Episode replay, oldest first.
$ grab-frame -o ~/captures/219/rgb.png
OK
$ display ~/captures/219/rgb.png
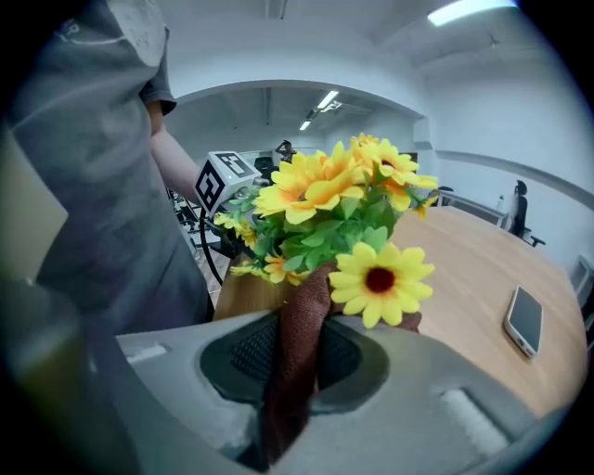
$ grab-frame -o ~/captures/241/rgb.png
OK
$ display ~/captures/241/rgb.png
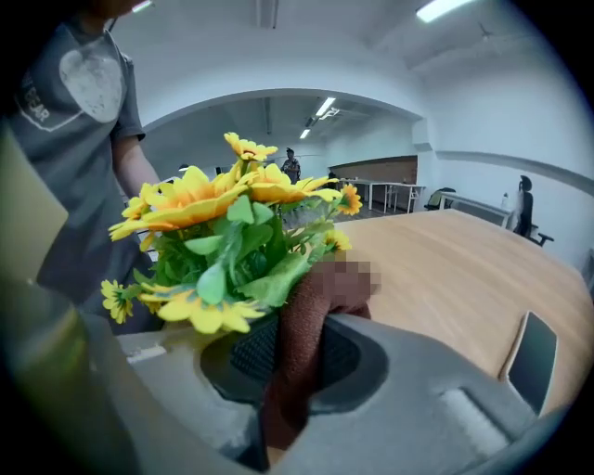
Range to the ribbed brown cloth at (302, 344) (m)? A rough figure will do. The camera depth at the ribbed brown cloth at (302, 344) is 0.1m.
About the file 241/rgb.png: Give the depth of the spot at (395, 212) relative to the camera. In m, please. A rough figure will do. The image puts the spot at (395, 212) at a depth of 3.0m.
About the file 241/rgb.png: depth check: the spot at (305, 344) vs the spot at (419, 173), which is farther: Of the spot at (305, 344) and the spot at (419, 173), the more distant from the viewpoint is the spot at (419, 173).
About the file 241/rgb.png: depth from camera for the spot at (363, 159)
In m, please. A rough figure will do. The estimated depth of the spot at (363, 159) from the camera is 4.1m.
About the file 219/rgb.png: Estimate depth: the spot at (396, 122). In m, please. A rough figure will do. The spot at (396, 122) is at a depth of 2.5m.
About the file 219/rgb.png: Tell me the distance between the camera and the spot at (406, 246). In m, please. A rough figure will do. The camera sees the spot at (406, 246) at a depth of 0.3m.
